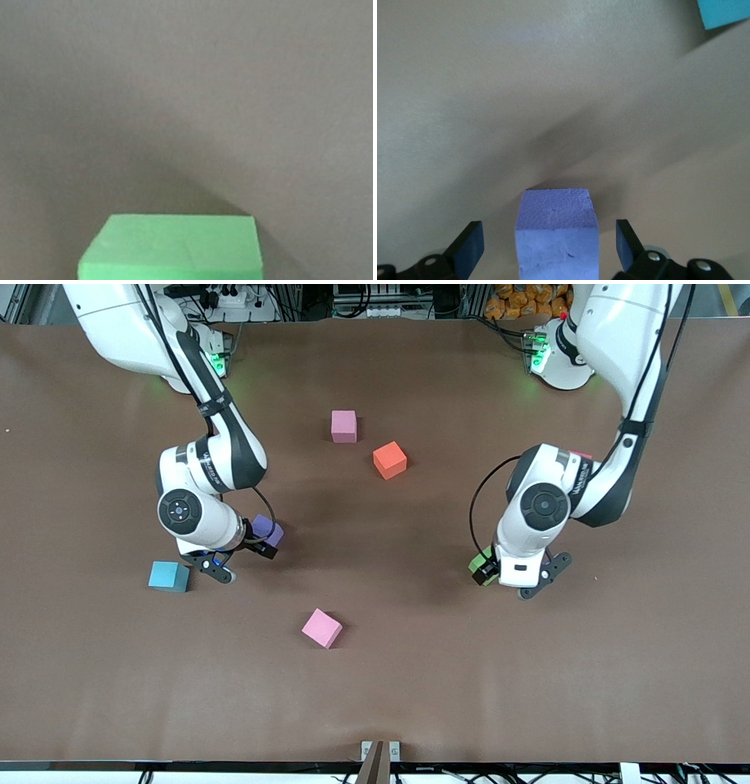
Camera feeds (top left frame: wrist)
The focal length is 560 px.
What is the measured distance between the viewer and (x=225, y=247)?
0.186 metres

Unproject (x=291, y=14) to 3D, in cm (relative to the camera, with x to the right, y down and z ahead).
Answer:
(4.1, -4.8, 21.4)

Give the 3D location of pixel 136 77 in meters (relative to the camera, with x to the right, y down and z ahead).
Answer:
(-0.020, -0.025, 0.222)

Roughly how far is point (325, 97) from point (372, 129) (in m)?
0.022

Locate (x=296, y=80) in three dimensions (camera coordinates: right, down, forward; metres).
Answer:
(0.043, -0.023, 0.217)

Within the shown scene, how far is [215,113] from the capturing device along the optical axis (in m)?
0.221

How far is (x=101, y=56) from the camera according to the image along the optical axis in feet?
0.728

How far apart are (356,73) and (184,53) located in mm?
67

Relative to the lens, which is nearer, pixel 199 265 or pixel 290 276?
pixel 199 265

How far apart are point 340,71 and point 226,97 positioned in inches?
1.79

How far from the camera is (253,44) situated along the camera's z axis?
0.216 meters

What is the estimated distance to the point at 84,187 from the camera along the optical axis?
22.9 cm

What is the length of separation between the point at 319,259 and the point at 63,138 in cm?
11.6

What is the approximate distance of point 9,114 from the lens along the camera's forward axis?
228mm

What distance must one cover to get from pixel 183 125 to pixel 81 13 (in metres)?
0.060

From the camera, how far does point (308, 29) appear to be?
0.701 feet

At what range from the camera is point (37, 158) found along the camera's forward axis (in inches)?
9.04

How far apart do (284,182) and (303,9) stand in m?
0.068

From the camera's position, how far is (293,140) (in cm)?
22.0

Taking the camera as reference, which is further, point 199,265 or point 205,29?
point 205,29

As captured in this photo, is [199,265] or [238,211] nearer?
[199,265]
